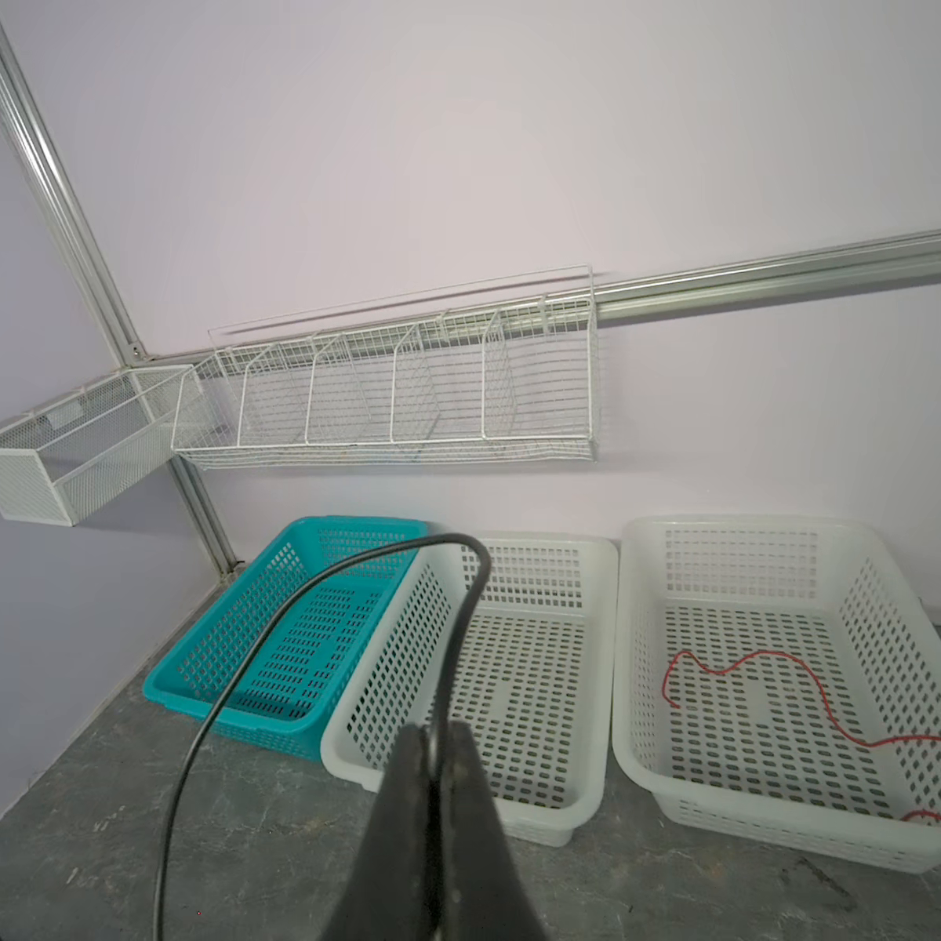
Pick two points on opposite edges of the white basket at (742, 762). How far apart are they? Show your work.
Physical size ≈ 32.7 cm
Edge pixels: (820, 852), (838, 522)
Apparent size = √((838 − 820)² + (852 − 522)²) = 330 px
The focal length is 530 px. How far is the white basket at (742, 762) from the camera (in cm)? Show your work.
Distance from the camera = focal length × physical size / apparent size = 530 × 32.7 / 330 = 52.5 cm
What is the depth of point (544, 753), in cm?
55.5
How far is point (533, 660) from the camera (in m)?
0.66
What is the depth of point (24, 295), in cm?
75.9
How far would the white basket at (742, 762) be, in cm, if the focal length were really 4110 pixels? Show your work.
Distance from the camera = focal length × physical size / apparent size = 4110 × 32.7 / 330 = 407.3 cm
